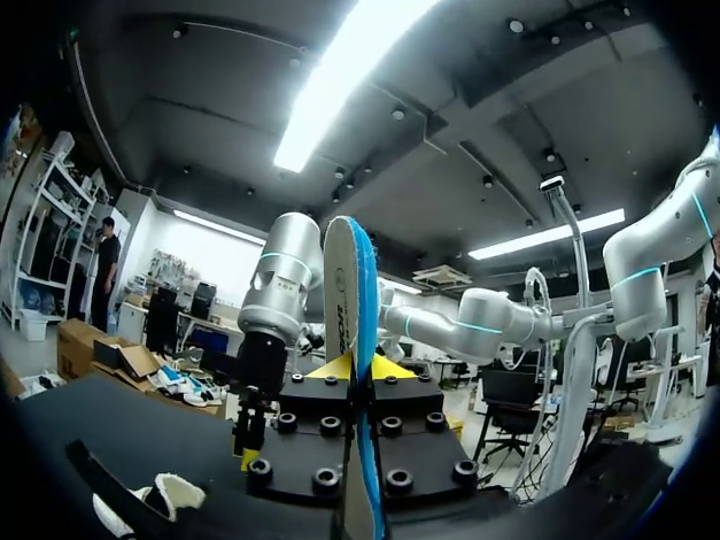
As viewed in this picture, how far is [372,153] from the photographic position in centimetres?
291.1

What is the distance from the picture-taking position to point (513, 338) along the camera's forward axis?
1.894 feet

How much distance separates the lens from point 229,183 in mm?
3900

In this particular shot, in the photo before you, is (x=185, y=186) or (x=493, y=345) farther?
(x=185, y=186)

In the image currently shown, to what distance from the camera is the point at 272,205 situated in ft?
14.604

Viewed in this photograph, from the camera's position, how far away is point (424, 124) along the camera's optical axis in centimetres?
215.7

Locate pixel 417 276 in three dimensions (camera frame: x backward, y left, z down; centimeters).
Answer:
(-545.8, -131.3, 14.5)

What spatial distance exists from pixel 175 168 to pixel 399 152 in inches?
167.07

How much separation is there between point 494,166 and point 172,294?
4.634 meters

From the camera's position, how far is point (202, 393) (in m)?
0.995

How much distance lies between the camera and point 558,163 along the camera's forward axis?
214.4cm

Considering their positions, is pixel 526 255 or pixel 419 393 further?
pixel 526 255

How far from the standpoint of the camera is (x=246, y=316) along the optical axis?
305mm

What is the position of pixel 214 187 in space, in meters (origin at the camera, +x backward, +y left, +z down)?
(-3.902, 2.831, -1.577)

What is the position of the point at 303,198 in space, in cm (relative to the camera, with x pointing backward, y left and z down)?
(-416.7, 101.6, -129.2)

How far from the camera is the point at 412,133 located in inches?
91.25

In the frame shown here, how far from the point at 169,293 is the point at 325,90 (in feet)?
10.555

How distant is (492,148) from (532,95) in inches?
40.35

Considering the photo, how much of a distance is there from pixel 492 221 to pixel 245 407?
179.92 inches

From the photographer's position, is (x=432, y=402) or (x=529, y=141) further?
(x=529, y=141)

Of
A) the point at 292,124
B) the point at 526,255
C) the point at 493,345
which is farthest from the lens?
the point at 526,255

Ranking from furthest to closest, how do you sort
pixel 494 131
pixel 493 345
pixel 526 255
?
pixel 526 255, pixel 494 131, pixel 493 345

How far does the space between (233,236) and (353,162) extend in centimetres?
296.3
